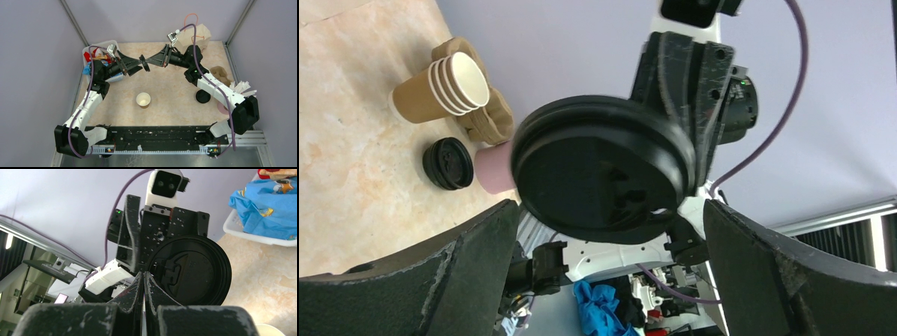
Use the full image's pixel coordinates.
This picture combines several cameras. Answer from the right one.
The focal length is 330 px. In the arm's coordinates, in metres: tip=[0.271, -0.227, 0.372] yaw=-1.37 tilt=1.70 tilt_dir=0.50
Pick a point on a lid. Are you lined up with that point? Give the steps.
Lid: at (604, 169)
Going straight down, the gripper lands at: (609, 203)
Offset right in the picture ≈ -0.019 m
Offset up in the picture ≈ -0.003 m
Picture right, in the arm's axes = (cos(yaw), sin(yaw)) = (cos(-1.37), sin(-1.37)) = (0.199, -0.980)
Picture up, in the arm's axes = (-sin(yaw), cos(yaw)) = (0.980, 0.199)
Move = offset right × picture right + offset up × picture up = -0.019 × (0.199, -0.980) + (-0.003) × (0.980, 0.199) = (-0.007, 0.018) m
New position = tip + move = (0.271, -0.227) + (-0.007, 0.018) = (0.264, -0.209) m
Length of the move = √((-0.007)² + 0.018²) = 0.019 m
Lined up (within 0.02 m)? 0.019 < 0.02, so yes
